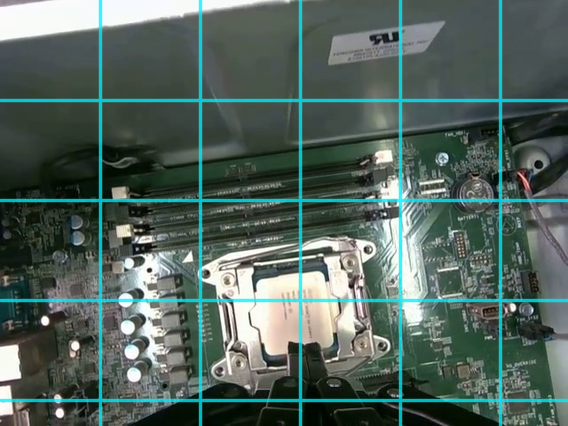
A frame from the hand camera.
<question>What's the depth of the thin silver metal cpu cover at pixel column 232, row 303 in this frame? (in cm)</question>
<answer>20 centimetres</answer>
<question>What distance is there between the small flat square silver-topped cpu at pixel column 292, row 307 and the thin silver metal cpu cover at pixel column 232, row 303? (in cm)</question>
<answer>3 centimetres</answer>
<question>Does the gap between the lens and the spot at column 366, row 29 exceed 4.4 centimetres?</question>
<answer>yes</answer>
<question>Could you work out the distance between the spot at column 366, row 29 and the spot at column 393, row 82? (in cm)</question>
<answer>4 centimetres</answer>
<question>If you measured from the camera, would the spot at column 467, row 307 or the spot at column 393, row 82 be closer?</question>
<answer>the spot at column 393, row 82</answer>
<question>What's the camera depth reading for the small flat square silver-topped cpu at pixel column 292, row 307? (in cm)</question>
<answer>19 centimetres</answer>
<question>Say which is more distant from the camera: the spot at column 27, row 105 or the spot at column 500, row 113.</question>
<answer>the spot at column 500, row 113</answer>
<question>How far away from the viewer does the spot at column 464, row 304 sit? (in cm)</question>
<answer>20 centimetres</answer>
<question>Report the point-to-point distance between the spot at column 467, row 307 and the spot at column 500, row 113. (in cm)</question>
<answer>11 centimetres</answer>
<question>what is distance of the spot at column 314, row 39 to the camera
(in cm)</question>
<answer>9 centimetres</answer>
